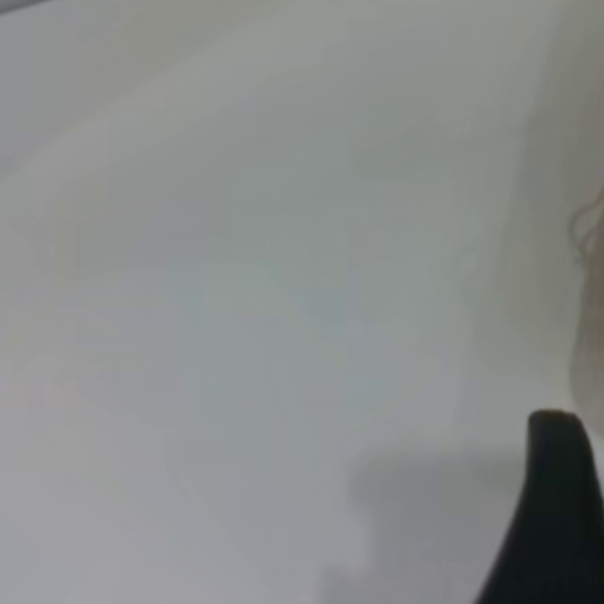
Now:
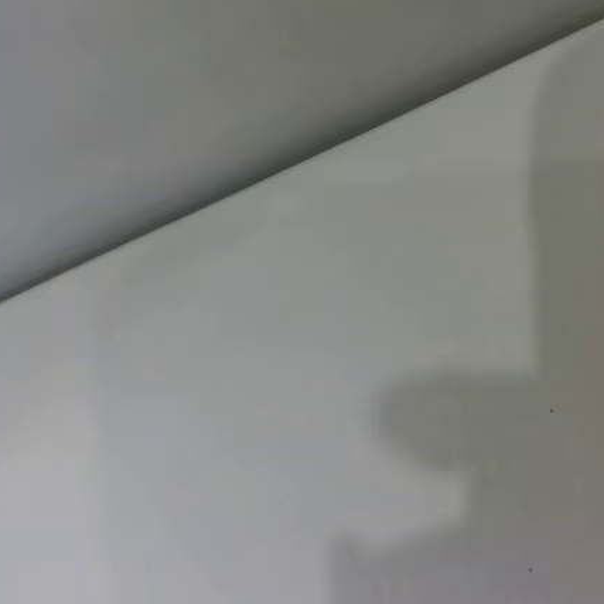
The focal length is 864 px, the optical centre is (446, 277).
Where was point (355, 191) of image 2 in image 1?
out of view
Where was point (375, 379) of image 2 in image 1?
[487, 22]
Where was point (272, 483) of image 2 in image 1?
[412, 75]
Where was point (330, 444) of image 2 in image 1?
[452, 57]
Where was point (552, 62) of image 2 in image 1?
out of view
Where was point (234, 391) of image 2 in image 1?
[392, 19]
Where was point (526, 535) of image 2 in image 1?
[573, 123]
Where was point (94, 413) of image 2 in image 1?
[299, 21]
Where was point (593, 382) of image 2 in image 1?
out of view
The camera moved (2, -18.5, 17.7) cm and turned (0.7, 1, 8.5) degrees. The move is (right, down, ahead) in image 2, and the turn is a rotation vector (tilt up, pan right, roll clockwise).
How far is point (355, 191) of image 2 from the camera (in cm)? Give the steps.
In image 1: out of view, so can't triangulate
Depth by eye ≈ 36.0 cm
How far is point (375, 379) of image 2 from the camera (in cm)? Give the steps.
In image 1: (487, 22)
Lens distortion: small
Corrected for the turn = (487, 22) rotated by (-0.7, -1, -8.5) degrees = (435, 31)
Parallax in y = 31 - 379 = -348 px
Pixels from centre = 31 - 277 = -246 px
Depth = (focal length * move down - pixels from centre * move ahead) / parallax = (864 * (-18.5) - (-246) * 17.7) / (-348) = (-15984 - (-4354.2)) / (-348) = -11629.8 / (-348) = 33.4 cm
